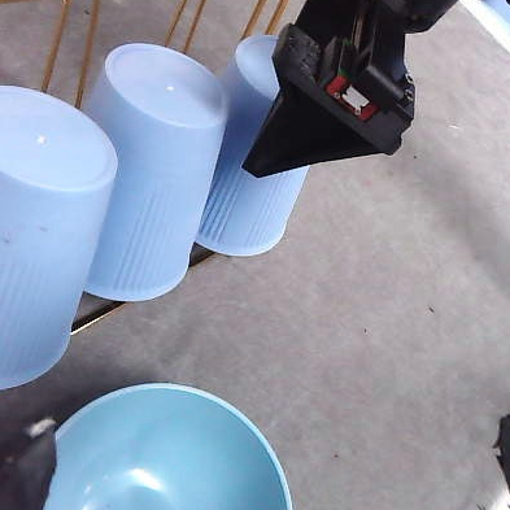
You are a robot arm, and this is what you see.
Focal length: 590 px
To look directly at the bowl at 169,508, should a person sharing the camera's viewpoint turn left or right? Left
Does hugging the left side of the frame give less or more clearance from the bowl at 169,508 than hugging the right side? Less
